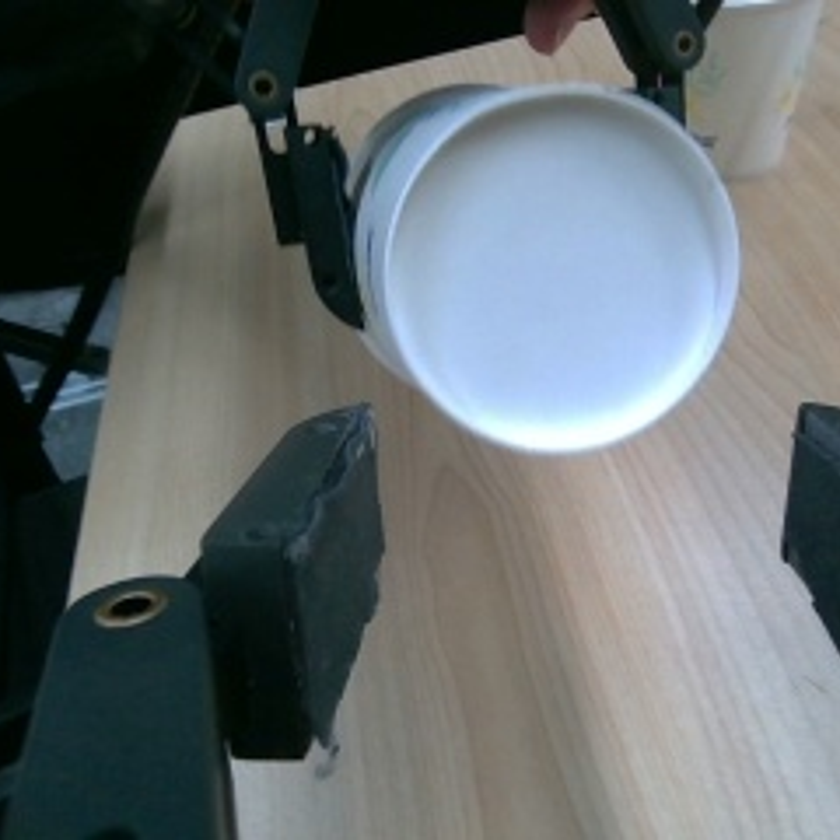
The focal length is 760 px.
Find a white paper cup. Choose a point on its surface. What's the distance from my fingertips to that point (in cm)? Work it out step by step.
Where the fingertips would meet: pixel (583, 463), depth ≈ 11.2 cm
White paper cup: pixel (547, 257), depth ≈ 11.6 cm
Ahead = object depth − fingertip depth = 11.6 − 11.2 = 0.4 cm
Right of the fingertips ≈ -0.5 cm
Down from the fingertips ≈ -3.1 cm
Straight-line distance = √(ahead² + right² + down²) = √(0.4² + (-0.5)² + (-3.1)²) = 3.2 cm
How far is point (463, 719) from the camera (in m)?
0.201
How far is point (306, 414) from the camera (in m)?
0.282
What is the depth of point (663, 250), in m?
0.119
